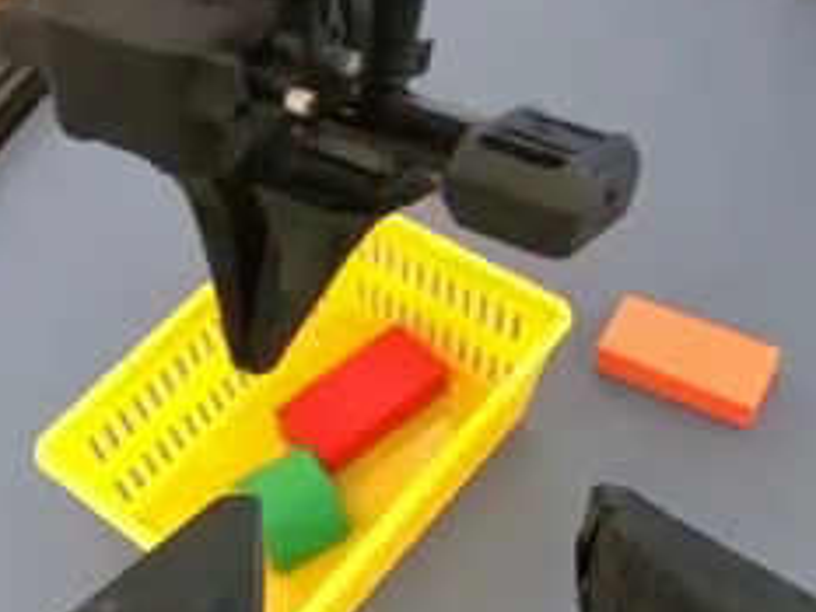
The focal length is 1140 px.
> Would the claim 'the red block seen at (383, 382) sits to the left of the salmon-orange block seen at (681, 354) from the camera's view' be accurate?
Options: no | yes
yes
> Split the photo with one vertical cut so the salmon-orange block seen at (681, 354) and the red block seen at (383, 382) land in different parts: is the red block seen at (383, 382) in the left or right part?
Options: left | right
left
